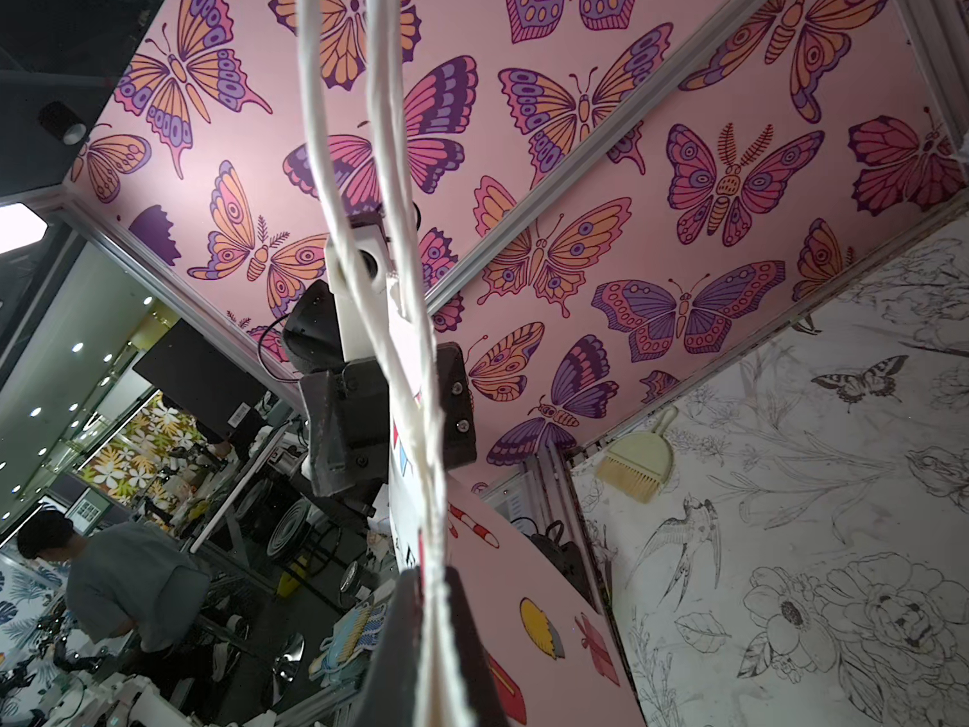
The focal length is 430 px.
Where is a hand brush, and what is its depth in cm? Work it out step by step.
Position in the image: (636, 466)
Edge pixels: (623, 491), (667, 407)
Apparent size = √((667 - 623)² + (491 - 407)²) = 95 px
True size ≈ 15.1 cm
Depth = focal length · true size / apparent size = 430 · 15.1 / 95 = 68.3 cm
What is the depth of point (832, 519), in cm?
46.8
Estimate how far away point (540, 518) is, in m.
0.772
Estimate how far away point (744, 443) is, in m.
0.590
